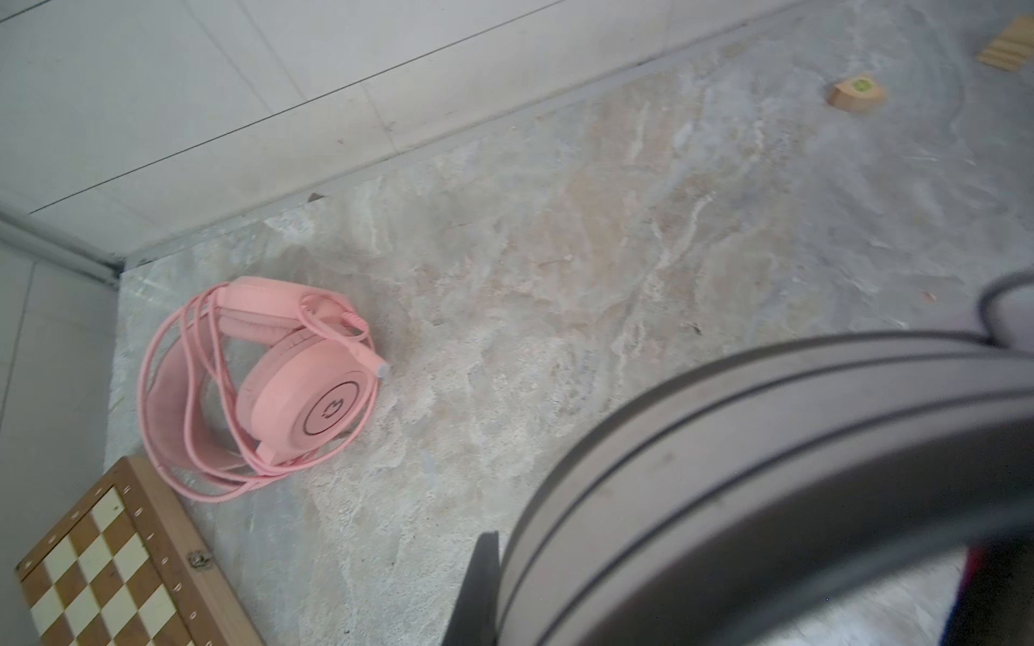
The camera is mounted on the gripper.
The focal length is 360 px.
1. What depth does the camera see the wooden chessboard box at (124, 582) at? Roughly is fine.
30 centimetres
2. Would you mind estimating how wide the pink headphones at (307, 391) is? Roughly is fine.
22 centimetres
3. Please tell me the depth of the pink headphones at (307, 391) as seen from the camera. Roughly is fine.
25 centimetres
